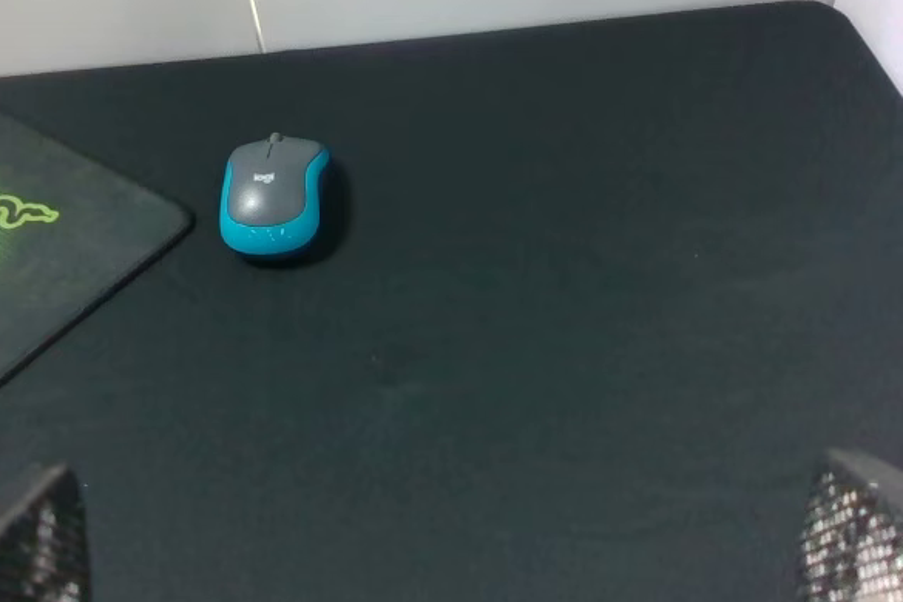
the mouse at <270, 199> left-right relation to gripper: Left
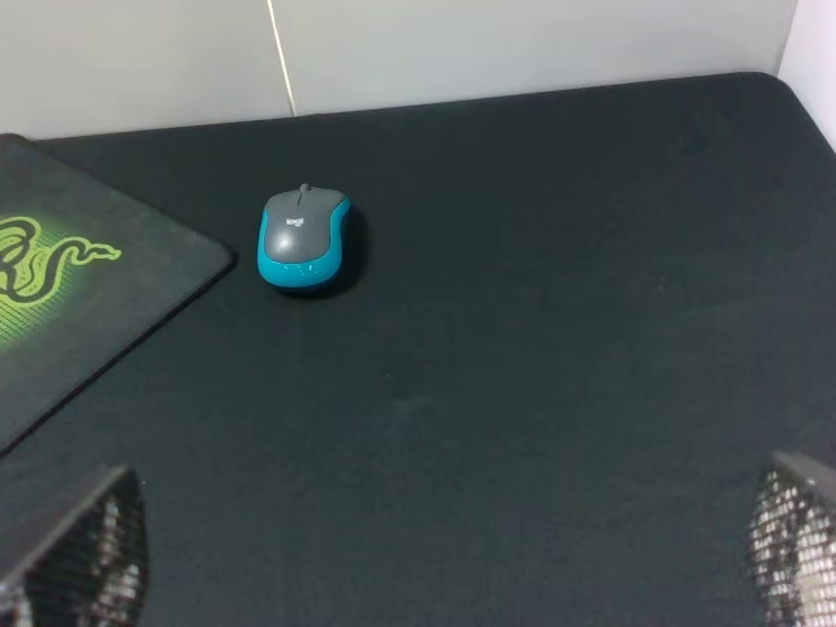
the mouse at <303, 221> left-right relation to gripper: Left
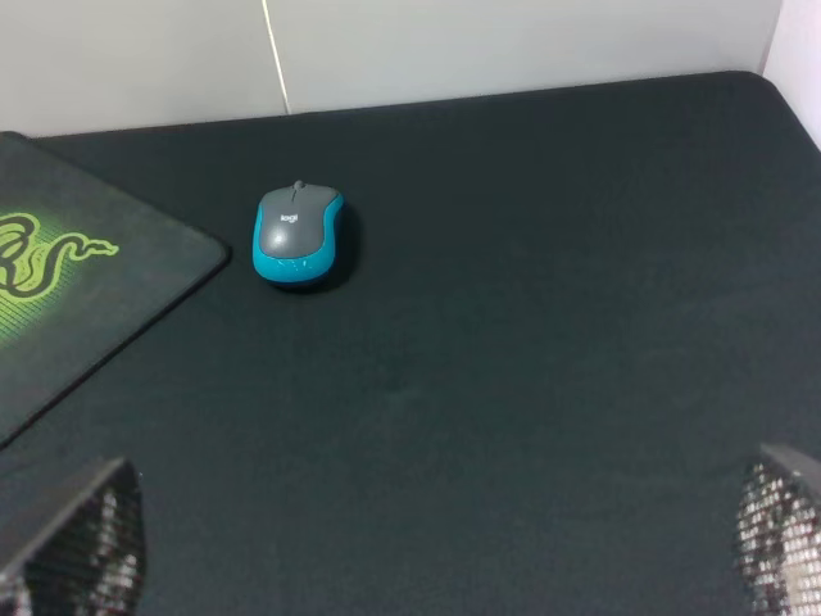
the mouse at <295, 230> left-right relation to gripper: Left
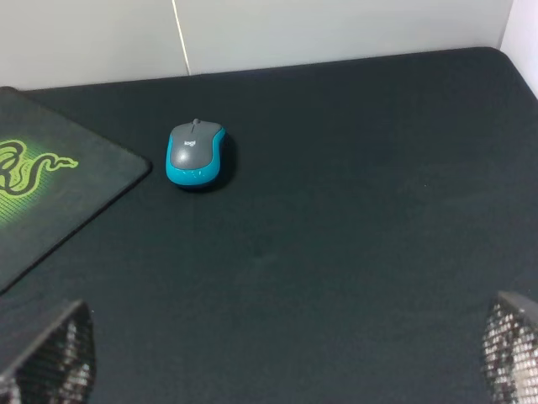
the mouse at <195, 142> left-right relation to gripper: Left
